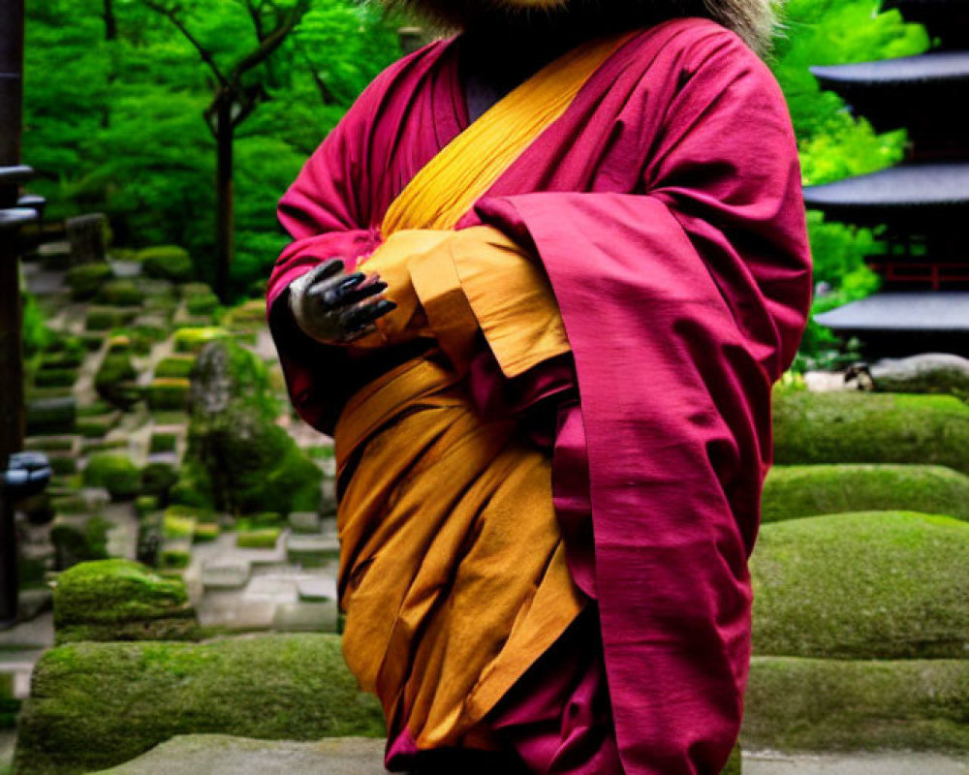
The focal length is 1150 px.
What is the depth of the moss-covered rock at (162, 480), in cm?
863.3
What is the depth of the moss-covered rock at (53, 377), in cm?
958.6
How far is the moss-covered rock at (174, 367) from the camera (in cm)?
940.6
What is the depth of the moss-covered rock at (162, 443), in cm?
887.5
